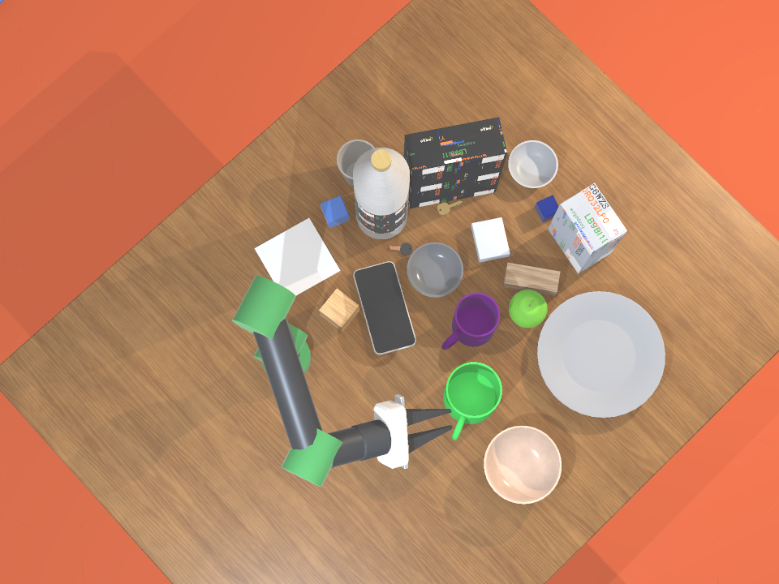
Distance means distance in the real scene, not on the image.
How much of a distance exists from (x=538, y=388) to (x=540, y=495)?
0.18m

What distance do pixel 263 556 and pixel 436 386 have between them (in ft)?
1.30

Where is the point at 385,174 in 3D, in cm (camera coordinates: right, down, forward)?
(-0.5, -17.6, 192.6)

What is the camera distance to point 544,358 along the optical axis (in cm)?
213.7

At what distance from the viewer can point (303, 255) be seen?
2187mm

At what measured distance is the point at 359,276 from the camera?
2175 millimetres

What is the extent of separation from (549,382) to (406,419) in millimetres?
379

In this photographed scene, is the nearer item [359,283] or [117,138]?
[359,283]

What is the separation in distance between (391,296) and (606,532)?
0.92 metres

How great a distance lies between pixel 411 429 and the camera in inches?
83.89

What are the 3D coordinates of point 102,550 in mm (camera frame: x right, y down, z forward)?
(-616, 555, 2759)

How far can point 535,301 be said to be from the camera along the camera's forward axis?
6.946ft

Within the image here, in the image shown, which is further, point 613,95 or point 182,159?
point 182,159

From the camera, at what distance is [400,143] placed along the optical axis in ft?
7.32

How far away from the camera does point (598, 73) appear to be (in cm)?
226.0

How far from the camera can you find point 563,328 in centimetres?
215.7

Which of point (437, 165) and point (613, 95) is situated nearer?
point (437, 165)
